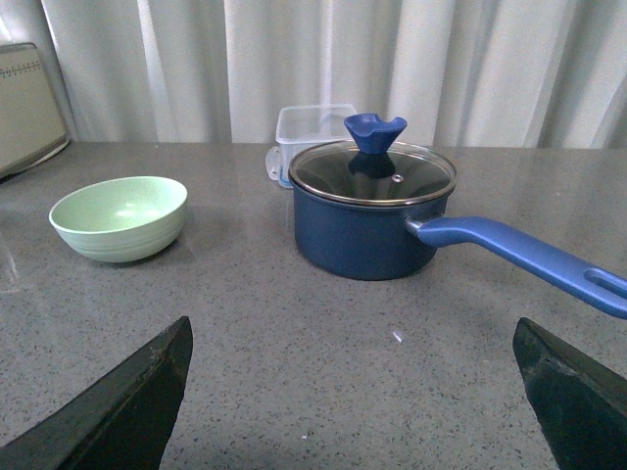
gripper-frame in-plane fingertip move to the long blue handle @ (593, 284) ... Right by 0.158 m / down by 0.069 m.
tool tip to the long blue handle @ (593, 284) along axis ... 0.111 m.
